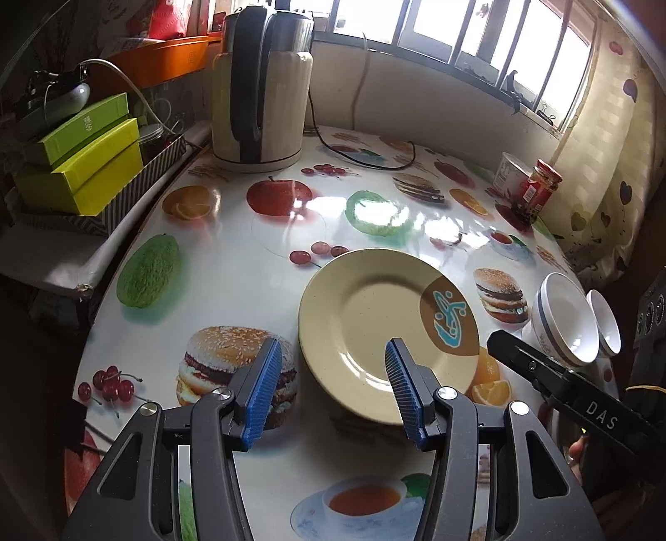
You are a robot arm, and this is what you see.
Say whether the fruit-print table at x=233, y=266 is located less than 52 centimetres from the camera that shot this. yep
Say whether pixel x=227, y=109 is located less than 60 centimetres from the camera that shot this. yep
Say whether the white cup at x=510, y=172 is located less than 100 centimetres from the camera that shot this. yep
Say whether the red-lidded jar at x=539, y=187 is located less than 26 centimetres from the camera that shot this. nope
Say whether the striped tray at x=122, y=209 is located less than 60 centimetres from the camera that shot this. yep
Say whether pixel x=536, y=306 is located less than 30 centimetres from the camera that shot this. yep
